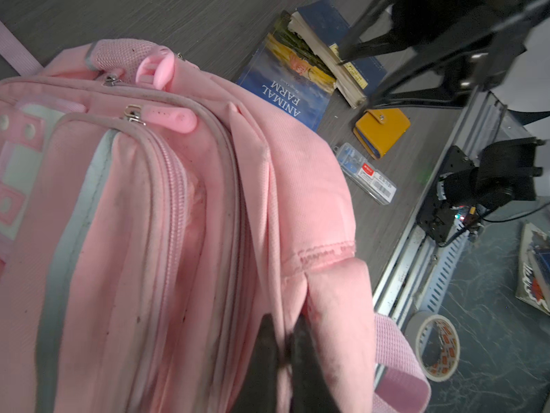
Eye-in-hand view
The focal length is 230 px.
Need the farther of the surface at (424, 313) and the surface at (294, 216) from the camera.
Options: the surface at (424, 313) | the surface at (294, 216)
the surface at (424, 313)
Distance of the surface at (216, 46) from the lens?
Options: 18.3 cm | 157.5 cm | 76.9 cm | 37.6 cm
37.6 cm
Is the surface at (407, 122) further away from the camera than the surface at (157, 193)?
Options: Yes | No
Yes
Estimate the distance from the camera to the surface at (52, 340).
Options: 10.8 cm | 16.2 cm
10.8 cm
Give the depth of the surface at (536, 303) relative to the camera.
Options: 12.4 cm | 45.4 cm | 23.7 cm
45.4 cm
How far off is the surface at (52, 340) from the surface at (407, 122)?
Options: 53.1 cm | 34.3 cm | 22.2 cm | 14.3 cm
53.1 cm
